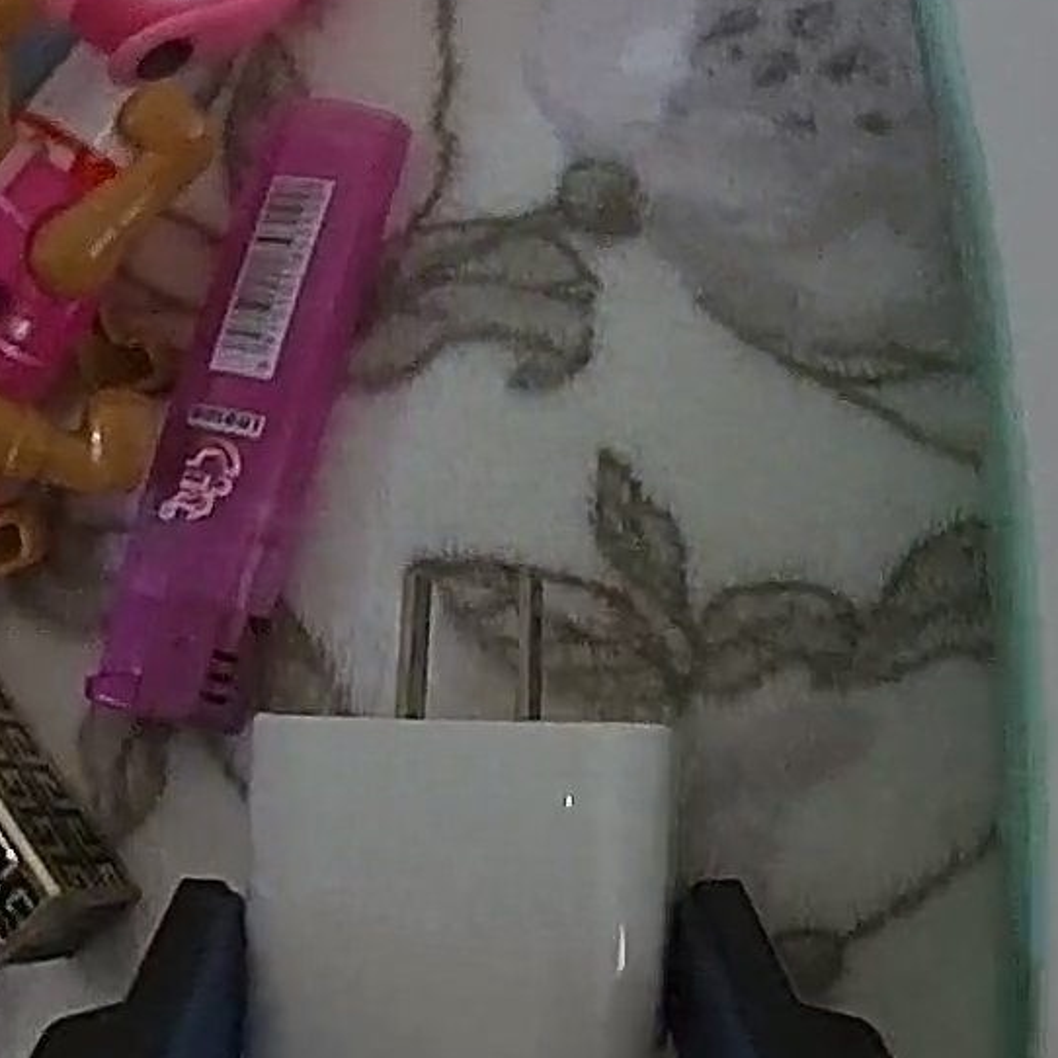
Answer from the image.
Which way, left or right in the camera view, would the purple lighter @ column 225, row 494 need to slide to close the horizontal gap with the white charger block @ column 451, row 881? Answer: Right
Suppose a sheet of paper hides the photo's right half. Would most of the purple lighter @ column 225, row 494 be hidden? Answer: No
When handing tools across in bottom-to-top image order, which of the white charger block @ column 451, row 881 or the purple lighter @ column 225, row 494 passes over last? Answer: The purple lighter
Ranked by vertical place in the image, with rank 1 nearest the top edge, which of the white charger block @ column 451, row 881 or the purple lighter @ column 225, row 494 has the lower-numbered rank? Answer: The purple lighter
